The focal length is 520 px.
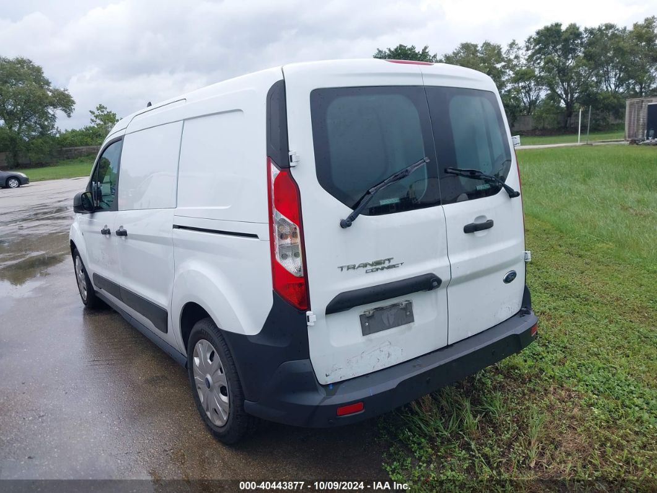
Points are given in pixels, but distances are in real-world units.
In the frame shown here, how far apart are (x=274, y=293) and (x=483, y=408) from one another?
5.47ft

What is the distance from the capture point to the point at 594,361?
12.5 ft

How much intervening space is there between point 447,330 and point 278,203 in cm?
127

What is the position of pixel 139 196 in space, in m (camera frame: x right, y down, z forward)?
(-1.46, -0.38, 4.01)

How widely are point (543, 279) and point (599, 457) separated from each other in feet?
10.4

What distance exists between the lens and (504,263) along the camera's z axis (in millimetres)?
3299

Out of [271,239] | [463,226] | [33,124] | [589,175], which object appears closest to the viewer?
[271,239]

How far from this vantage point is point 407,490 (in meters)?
2.70

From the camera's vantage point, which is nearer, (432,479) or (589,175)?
(432,479)

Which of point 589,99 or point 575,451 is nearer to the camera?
point 575,451

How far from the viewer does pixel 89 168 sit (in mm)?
37501

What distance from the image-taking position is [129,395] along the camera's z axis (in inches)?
154

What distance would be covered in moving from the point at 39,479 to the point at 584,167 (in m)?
14.6

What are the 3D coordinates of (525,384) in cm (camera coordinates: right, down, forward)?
(137, 96, 361)

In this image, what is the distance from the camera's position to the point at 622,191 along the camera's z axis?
34.2ft

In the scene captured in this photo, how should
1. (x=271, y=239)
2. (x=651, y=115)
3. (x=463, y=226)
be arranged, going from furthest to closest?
(x=651, y=115) → (x=463, y=226) → (x=271, y=239)

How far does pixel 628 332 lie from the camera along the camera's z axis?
427cm

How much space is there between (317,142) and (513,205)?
1.49 meters

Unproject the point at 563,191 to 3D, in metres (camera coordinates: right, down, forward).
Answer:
(4.91, -1.14, 10.83)

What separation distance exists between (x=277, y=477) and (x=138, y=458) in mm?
886

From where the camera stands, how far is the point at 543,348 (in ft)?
13.4

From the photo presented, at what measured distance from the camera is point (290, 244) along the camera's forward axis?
253 cm

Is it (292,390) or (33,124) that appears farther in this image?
(33,124)
